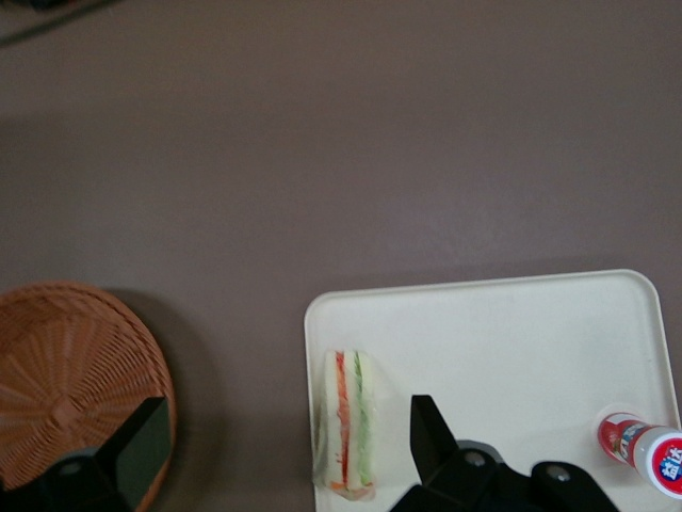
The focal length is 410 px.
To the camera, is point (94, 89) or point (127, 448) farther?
point (94, 89)

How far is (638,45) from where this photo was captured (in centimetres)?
48.0

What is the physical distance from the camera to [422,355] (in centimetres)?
45.5

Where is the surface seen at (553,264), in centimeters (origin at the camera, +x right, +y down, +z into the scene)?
(23.3, 0.3, 45.7)

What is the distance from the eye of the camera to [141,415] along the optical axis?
0.415 ft

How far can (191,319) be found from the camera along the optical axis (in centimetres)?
48.7

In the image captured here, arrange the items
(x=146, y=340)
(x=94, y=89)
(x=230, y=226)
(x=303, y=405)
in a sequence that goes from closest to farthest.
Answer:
(x=146, y=340) < (x=303, y=405) < (x=230, y=226) < (x=94, y=89)

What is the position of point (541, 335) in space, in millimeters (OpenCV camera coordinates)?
(215, 80, 446)

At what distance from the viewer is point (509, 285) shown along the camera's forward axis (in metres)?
0.457

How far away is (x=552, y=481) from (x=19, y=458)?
0.587 metres

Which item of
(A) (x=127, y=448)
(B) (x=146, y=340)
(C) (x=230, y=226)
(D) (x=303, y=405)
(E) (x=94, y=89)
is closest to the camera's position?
(A) (x=127, y=448)

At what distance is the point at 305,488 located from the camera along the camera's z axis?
1.484 ft

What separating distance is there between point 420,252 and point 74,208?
0.435 m

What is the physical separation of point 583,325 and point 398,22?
419 millimetres

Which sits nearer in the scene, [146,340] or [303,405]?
[146,340]

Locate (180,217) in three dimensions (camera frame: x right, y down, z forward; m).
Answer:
(-0.200, -0.054, 0.505)

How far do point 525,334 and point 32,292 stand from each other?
54.3 cm

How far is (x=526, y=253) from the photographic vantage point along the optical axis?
18.17 inches

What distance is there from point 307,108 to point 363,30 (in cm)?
12.3

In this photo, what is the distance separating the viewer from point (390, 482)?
0.442m

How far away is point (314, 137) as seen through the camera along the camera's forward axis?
0.503 metres

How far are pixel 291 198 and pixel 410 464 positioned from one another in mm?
327

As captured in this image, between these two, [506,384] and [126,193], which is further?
[126,193]
